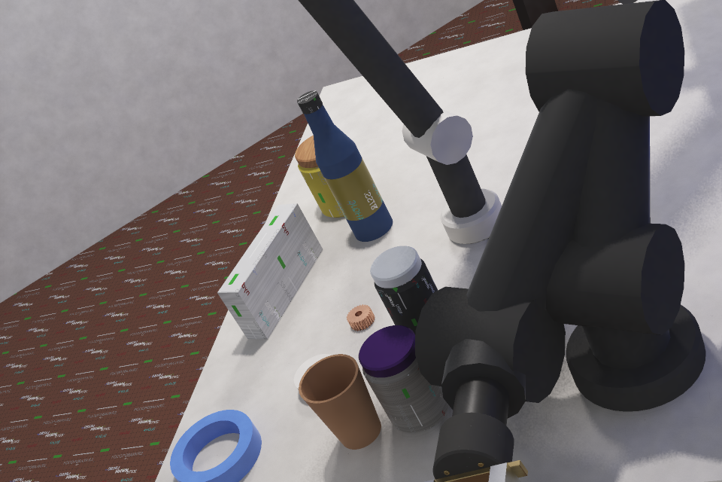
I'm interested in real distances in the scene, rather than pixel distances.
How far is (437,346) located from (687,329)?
0.254 m

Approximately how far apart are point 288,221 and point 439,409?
1.364ft

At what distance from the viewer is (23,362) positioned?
10.565ft

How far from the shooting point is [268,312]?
1.320m

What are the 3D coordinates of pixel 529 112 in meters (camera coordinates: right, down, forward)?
(0.259, -0.197, 1.496)

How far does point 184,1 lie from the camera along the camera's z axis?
3.469 m

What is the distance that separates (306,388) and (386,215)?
0.390 m

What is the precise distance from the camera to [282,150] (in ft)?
11.984

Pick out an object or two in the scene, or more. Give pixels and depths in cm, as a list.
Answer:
- gear (360, 317): 124.8 cm

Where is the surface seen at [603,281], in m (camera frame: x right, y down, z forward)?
(0.224, 0.037, 0.902)

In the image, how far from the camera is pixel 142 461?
2579 mm

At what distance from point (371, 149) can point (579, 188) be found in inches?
28.58

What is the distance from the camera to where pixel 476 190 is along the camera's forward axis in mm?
1276

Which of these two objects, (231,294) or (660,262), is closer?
(660,262)

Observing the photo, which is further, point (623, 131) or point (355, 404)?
point (355, 404)

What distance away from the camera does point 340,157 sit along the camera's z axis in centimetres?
132.3

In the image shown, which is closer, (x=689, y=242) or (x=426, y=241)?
(x=689, y=242)

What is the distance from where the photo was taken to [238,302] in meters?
1.285
